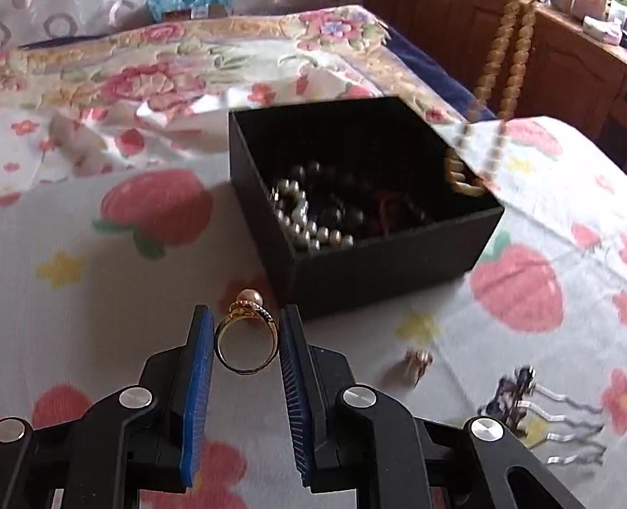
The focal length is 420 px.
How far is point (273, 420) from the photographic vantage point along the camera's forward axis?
18.5cm

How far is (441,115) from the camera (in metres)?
0.953

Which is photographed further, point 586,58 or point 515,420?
point 586,58

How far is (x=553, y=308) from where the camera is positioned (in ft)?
0.813

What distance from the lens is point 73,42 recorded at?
102.1 centimetres

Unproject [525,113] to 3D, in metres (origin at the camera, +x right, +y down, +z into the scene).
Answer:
(0.828, -0.502, 1.385)

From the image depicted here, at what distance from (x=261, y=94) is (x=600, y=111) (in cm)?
110.4

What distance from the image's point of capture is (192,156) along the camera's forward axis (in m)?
0.722

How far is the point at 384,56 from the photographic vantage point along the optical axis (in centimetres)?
116.2

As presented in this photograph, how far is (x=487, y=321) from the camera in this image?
0.236 meters

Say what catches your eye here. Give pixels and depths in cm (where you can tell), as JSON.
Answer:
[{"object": "wooden bead necklace", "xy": [517, 50]}, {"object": "black box", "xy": [390, 220], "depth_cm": 26.3}, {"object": "strawberry-print bedsheet", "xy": [112, 296], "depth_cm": 21.4}, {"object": "white pearl strand", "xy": [302, 220]}, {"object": "dark hair comb", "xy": [540, 412], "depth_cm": 19.9}, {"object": "gold ring", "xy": [244, 337]}]

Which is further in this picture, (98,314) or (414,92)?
(414,92)

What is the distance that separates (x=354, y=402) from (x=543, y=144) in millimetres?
420

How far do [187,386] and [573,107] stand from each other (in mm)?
1535

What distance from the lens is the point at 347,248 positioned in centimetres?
18.4

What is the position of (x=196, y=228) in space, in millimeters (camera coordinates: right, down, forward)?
(-73, -16, 256)

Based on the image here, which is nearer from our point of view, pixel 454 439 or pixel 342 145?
pixel 454 439

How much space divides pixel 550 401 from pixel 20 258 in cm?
33.1
